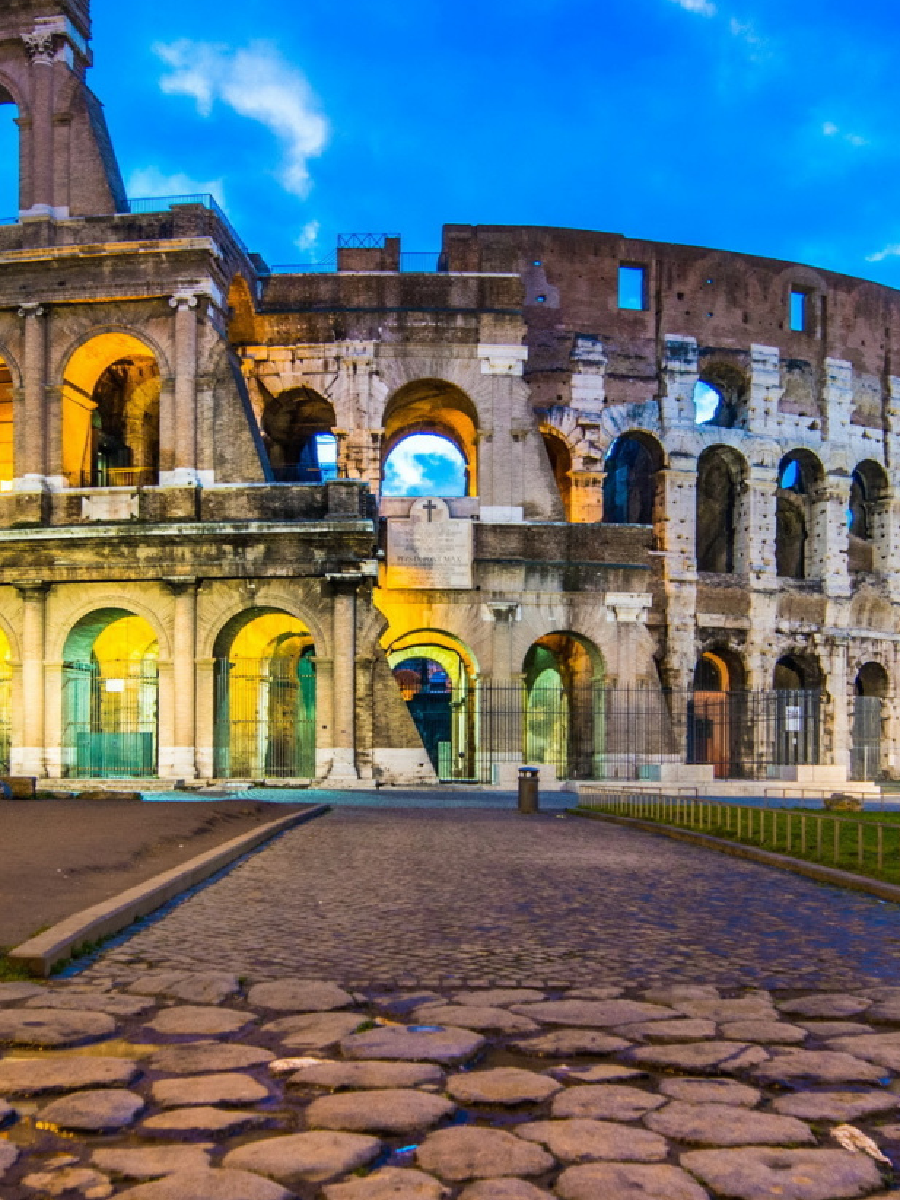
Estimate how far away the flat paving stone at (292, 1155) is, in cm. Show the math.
Edges: (225, 1155), (377, 1155)
Real size ≈ 37.9 cm
Apparent size = 377 - 225 = 152 px
Focal length ≈ 1150 px
Depth = focal length × real size / apparent size = 1150 × 37.9 / 152 = 286.7 cm
